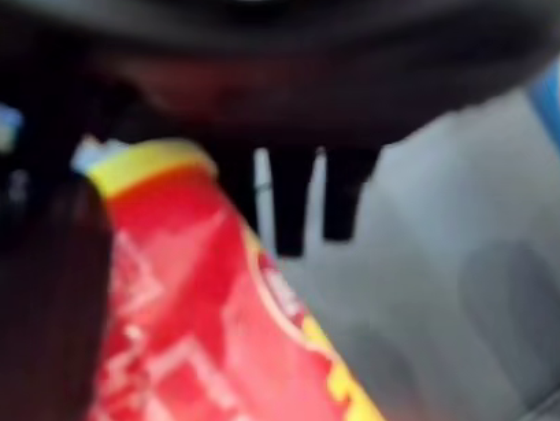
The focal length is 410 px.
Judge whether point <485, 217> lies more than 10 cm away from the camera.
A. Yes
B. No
A
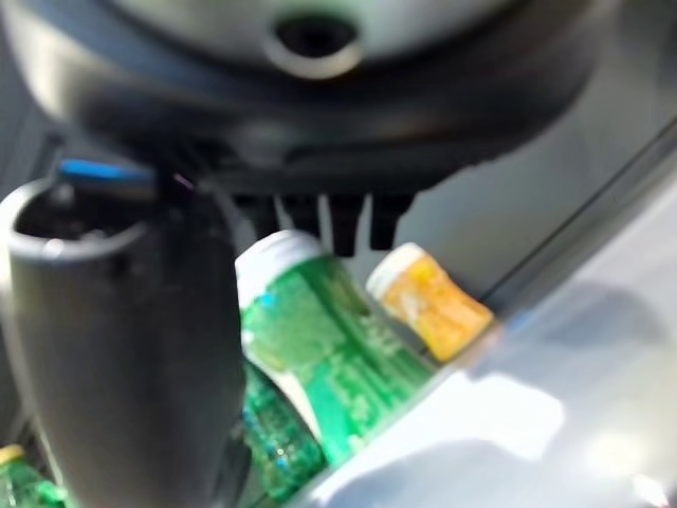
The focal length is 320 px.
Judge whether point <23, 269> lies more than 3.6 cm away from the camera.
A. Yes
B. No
A
